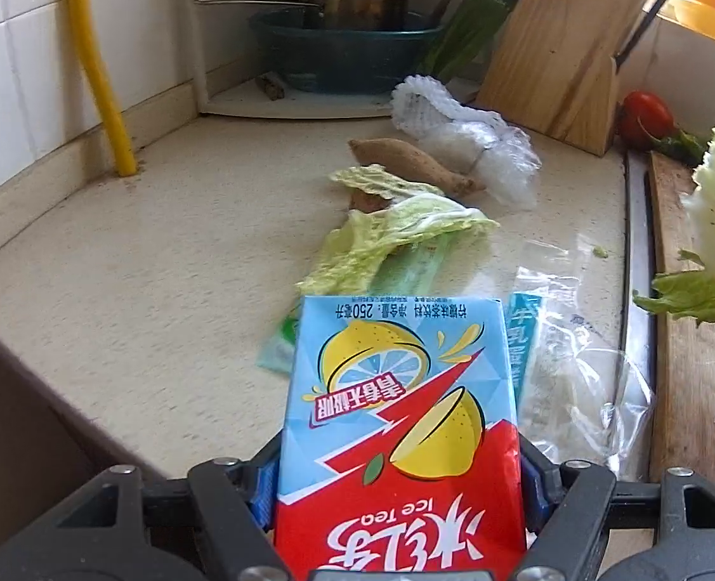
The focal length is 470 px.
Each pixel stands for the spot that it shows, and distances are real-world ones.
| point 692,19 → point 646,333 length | 43 cm |
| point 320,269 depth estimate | 26 cm |
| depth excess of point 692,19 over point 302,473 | 28 cm |
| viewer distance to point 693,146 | 39 cm |
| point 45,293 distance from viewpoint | 27 cm |
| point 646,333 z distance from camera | 24 cm |
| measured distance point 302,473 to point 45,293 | 26 cm |
